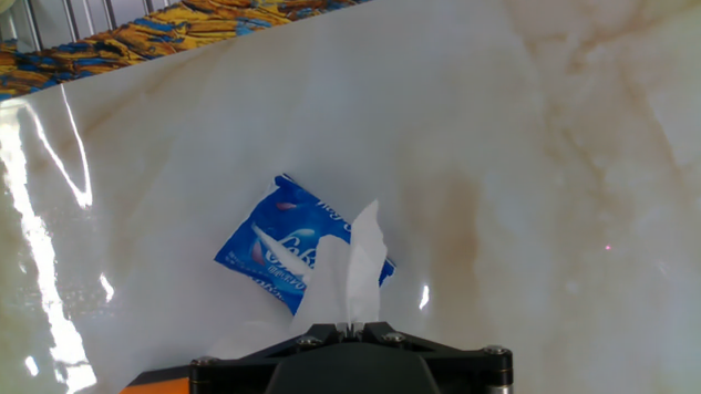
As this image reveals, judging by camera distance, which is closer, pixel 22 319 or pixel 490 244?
pixel 490 244

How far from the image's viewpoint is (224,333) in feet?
1.67

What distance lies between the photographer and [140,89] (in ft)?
1.59

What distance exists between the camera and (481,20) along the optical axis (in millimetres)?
440

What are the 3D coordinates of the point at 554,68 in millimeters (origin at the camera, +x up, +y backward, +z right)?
(112, -438, 178)

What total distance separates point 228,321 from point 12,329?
0.24 m

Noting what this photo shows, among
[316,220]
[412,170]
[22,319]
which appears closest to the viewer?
[316,220]

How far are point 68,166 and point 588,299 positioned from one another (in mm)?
519

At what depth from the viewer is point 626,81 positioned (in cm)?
43.2

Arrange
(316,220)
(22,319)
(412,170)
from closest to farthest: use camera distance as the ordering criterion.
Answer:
(316,220)
(412,170)
(22,319)

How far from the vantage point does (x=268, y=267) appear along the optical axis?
431 millimetres

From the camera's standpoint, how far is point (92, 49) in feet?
1.59

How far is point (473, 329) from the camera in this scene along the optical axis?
18.84 inches

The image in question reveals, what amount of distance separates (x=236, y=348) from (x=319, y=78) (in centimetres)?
27.8

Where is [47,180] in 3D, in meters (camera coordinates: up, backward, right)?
(0.016, -0.510, -0.306)

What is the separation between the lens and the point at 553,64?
0.44 meters

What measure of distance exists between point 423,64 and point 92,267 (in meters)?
0.39

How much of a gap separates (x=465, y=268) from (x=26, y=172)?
1.475 feet

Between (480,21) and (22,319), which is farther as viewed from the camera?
(22,319)

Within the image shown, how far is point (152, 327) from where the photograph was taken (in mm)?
518

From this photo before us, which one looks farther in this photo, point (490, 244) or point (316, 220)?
point (490, 244)

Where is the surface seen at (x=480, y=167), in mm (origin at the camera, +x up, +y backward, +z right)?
(27, -457, 119)

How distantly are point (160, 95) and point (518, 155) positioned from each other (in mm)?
341
